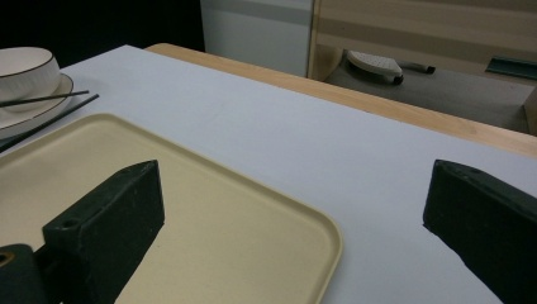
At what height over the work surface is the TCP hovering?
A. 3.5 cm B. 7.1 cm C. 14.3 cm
C.
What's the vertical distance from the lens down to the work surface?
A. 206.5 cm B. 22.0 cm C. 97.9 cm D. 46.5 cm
B.
